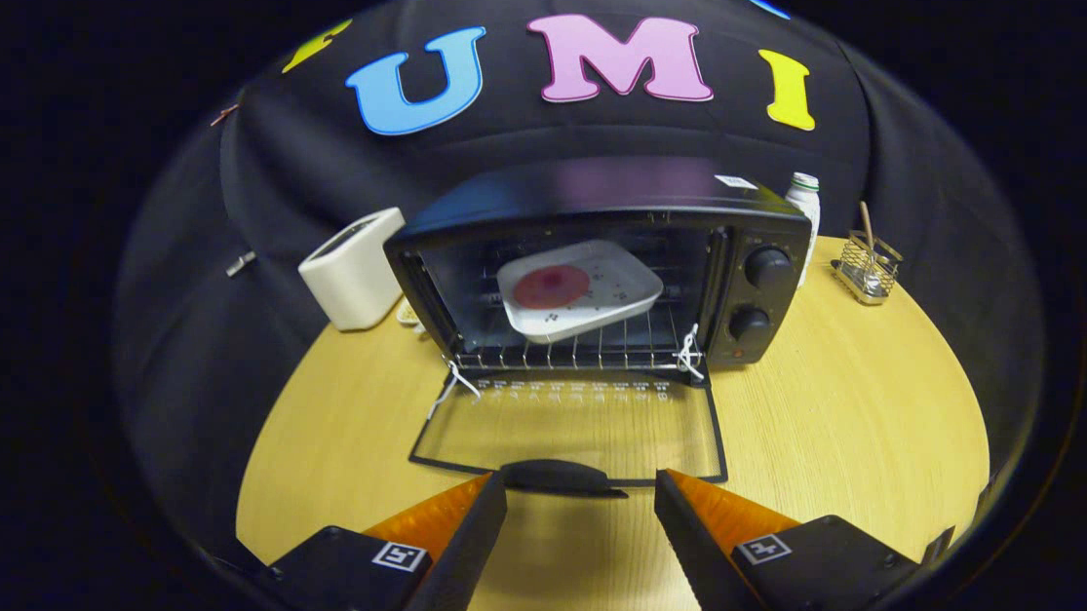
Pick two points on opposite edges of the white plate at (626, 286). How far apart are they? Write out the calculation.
True size ≈ 14.8 cm
Opposite edges: (505, 307), (651, 270)
Apparent size = √((651 − 505)² + (307 − 270)²) = 151 px
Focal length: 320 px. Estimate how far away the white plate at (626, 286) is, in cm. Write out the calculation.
Distance from the camera = focal length × true size ÷ apparent size = 320 × 14.8 ÷ 151 = 31.4 cm
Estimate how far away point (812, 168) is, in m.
0.506
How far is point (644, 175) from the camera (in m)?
0.237
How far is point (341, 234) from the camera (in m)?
0.431
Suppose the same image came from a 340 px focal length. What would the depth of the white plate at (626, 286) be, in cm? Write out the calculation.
Distance from the camera = focal length × true size ÷ apparent size = 340 × 14.8 ÷ 151 = 33.3 cm
